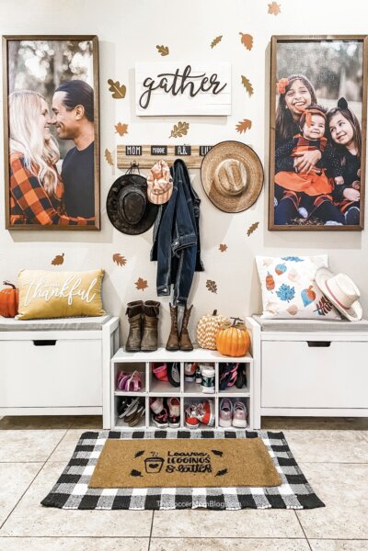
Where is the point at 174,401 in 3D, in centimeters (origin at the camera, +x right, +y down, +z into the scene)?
(-6, 74, 262)

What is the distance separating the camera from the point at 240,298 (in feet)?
9.70

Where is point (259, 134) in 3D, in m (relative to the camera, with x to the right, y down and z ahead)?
(0.49, -0.91, 2.91)

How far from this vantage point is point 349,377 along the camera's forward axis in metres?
2.55

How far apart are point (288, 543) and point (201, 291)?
162 cm

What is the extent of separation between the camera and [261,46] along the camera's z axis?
9.41ft

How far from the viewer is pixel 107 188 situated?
9.59ft

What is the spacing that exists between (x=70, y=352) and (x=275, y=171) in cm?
169

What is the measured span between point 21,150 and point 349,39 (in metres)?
2.19

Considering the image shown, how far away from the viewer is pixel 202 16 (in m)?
2.86

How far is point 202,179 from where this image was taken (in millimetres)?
2889

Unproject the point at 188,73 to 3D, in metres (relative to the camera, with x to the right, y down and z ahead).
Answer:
(0.03, -1.28, 2.85)

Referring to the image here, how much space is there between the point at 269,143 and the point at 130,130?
35.4 inches

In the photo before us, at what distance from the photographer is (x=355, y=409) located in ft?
8.39

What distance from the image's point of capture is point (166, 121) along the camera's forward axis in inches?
114

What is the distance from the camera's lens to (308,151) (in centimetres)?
288

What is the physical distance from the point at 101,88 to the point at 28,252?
3.81 feet

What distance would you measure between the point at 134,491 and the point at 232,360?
0.91m
